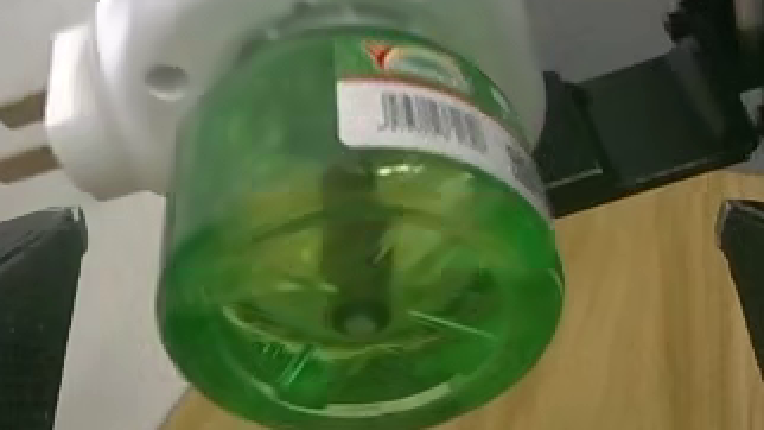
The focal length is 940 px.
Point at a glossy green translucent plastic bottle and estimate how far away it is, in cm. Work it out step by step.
Pixel: (361, 283)
Edge pixels: (167, 230), (551, 230)
Size in pixels = 551 - 167 = 384 px
Actual size ~ 4.1 cm
Distance = focal length * actual size / size in pixels = 940 * 4.1 / 384 = 10.0 cm
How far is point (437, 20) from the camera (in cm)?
11.4
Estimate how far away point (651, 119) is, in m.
0.153
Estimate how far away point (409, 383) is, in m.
0.108
